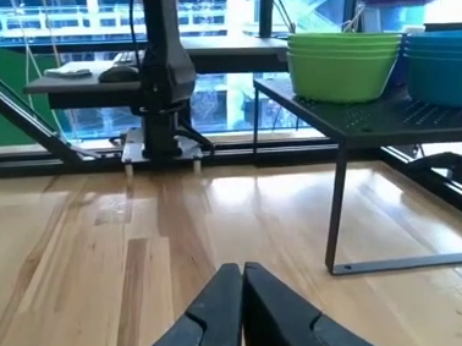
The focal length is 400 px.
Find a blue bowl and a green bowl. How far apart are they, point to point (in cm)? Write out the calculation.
Blue bowl: pixel (450, 82), depth ≈ 38.1 cm
Green bowl: pixel (330, 80), depth ≈ 41.8 cm
Difference in the image plane ≈ 10.6 cm
Depth difference = 41.8 − 38.1 = 3.7 cm
Straight-line distance = √(difference in the image plane² + depth difference²) = √(10.6² + 3.7²) = 11.2 cm
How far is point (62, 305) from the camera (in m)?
0.347
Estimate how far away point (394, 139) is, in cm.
32.5
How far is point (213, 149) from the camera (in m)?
0.670
